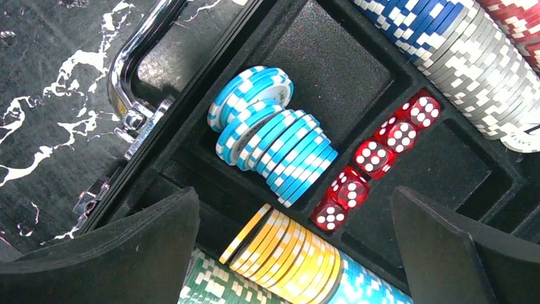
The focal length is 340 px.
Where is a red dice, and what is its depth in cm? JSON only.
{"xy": [349, 188], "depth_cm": 18.8}
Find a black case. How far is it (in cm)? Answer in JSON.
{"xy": [301, 31], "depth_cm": 17.5}
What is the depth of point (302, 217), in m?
0.19
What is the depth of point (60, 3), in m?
0.16
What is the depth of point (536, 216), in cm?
20.0
